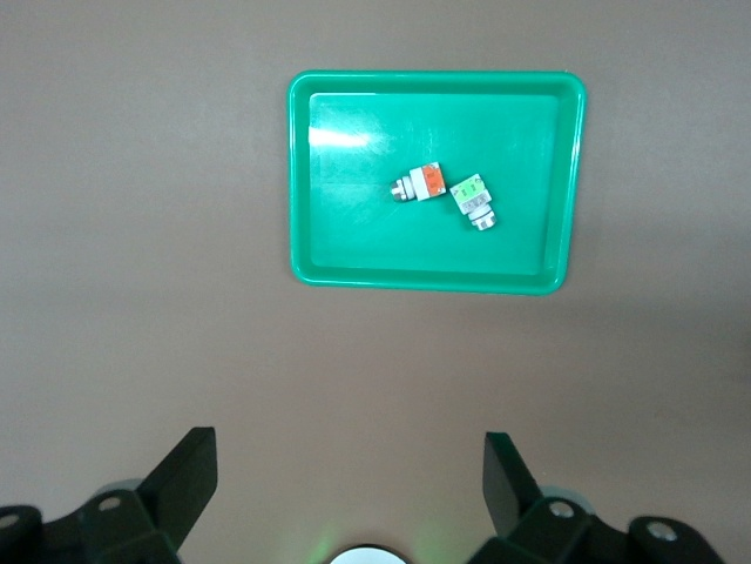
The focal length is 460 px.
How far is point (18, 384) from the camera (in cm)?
67.6
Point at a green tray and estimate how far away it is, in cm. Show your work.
Pixel: (364, 126)
Edge pixels: (289, 181), (575, 183)
Apparent span = sqrt((575 - 289)^2 + (183 - 181)^2) = 286 px
Physical span ≈ 33.7 cm
Depth = focal length * physical span / apparent span = 460 * 33.7 / 286 = 54.2 cm
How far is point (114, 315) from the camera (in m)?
0.636
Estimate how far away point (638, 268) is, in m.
0.561
